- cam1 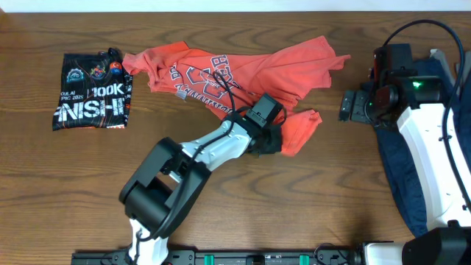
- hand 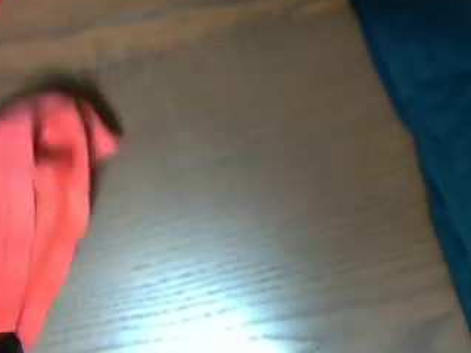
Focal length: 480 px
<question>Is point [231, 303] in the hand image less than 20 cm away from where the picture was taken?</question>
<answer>No.</answer>
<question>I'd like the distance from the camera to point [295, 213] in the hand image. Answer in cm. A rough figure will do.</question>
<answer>26 cm.</answer>
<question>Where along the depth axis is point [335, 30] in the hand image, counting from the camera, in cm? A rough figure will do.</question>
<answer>25 cm.</answer>
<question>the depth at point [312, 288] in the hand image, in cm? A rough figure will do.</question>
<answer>27 cm.</answer>
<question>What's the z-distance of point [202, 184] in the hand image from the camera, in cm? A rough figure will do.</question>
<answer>26 cm.</answer>
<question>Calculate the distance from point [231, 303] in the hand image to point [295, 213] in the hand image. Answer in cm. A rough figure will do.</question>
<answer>6 cm.</answer>
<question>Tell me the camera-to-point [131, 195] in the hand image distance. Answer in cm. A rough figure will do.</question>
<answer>26 cm.</answer>
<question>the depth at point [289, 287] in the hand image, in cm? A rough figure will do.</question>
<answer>27 cm.</answer>
